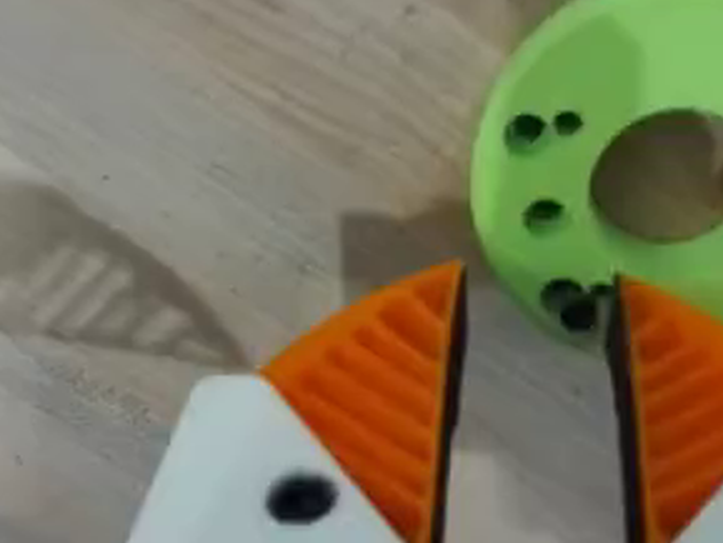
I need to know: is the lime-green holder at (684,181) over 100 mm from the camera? Yes.
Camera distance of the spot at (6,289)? 259 mm.
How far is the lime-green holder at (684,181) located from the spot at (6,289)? 177 mm.
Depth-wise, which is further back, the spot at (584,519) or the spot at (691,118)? The spot at (584,519).
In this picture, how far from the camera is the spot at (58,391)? 271 mm.
